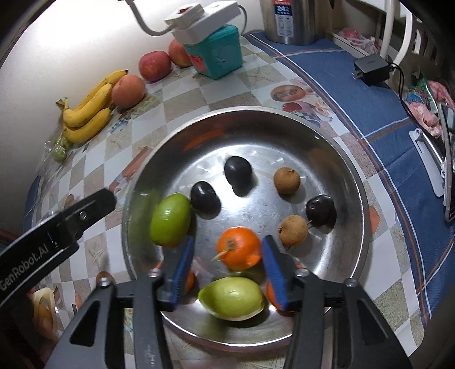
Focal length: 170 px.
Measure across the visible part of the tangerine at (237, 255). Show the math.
Real size ≈ 3.5 cm
Edges: (236, 226), (239, 271)
Size in pixels = √((239 − 236)² + (271 − 226)²) = 45 px
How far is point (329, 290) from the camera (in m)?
0.064
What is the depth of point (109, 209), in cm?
11.4
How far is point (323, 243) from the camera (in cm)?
14.1
